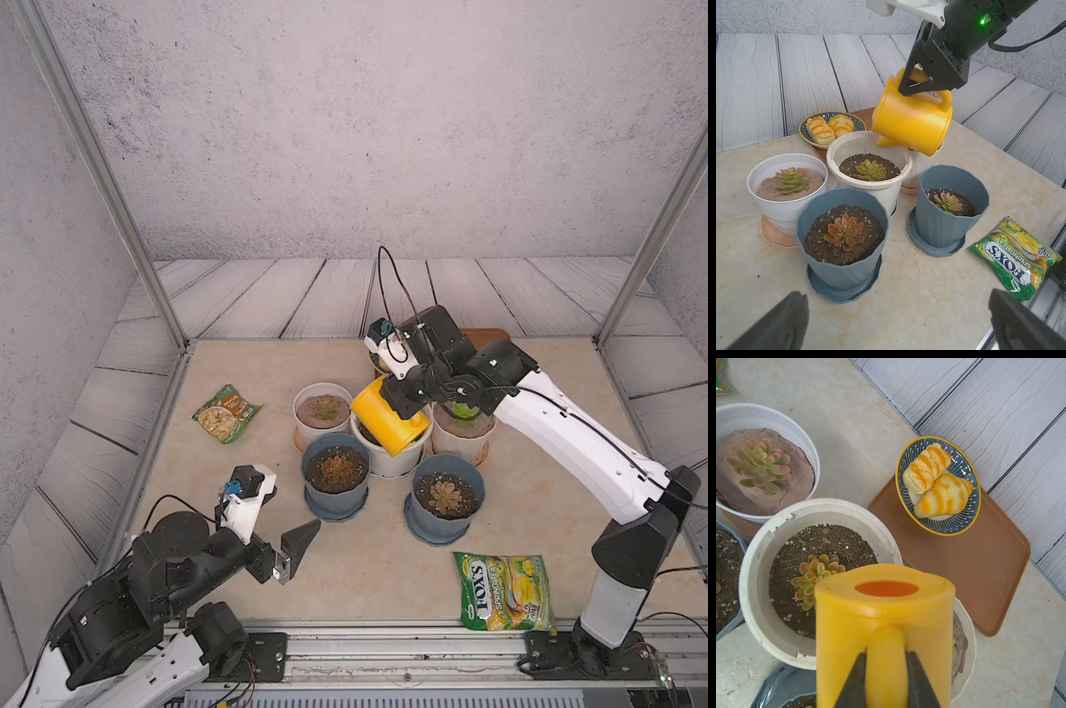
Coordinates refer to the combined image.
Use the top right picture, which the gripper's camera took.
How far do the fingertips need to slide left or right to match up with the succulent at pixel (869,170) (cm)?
4.4 cm to the left
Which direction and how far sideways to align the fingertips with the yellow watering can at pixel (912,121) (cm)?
3.2 cm to the right
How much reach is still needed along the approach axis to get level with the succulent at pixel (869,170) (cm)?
29.1 cm
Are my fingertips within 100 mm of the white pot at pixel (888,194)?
no
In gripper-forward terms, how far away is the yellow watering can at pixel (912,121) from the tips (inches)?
10.5 in
